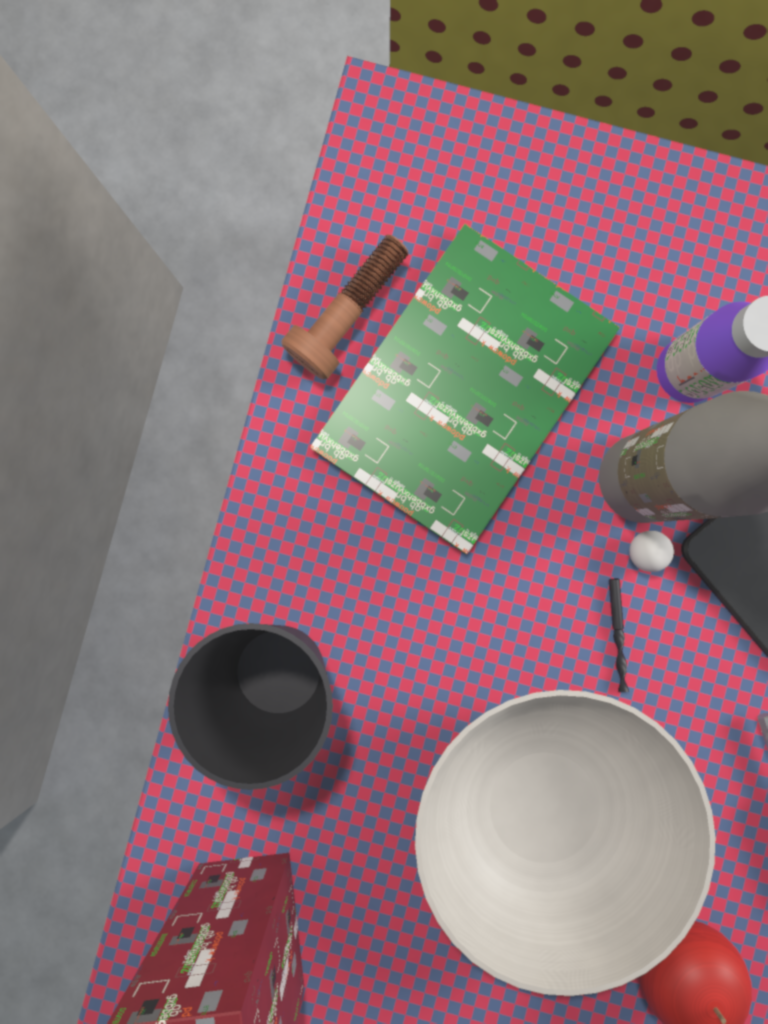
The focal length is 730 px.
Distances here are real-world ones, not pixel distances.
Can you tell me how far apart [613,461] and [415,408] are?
0.427 feet

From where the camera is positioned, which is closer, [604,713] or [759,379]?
[604,713]

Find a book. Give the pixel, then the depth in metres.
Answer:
(465, 388), 0.481 metres

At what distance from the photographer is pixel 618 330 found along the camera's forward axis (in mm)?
494

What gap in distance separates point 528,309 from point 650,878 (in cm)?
36.7

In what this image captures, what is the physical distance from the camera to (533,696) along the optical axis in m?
0.43

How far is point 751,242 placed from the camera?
497 millimetres

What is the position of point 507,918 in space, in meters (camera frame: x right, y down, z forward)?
(0.076, 0.251, 0.454)

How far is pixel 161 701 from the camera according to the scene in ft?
3.96

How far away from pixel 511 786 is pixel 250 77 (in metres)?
1.24

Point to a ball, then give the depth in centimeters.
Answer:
[651, 551], 46.2 centimeters

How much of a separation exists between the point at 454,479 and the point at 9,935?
119.8 cm

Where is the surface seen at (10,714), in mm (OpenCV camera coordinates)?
(-516, 280, 1016)

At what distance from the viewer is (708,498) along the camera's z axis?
1.145 ft

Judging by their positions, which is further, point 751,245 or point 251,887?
point 751,245

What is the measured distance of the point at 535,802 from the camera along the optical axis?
1.566ft

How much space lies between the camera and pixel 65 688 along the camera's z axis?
3.905ft

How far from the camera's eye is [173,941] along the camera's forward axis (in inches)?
15.06

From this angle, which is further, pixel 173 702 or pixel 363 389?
pixel 363 389
